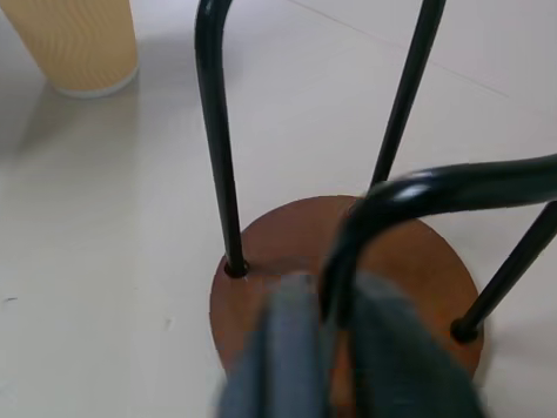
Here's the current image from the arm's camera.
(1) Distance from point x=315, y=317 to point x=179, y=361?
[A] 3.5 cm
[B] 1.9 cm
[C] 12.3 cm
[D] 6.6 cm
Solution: C
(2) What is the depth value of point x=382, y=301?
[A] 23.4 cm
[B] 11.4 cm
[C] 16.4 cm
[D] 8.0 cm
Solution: D
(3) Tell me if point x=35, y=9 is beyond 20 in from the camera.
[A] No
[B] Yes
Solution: A
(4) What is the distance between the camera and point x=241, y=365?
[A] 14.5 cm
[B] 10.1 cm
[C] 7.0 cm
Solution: C
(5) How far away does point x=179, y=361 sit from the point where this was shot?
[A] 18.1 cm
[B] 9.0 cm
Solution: A
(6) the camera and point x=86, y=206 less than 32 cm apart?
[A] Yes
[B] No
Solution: A
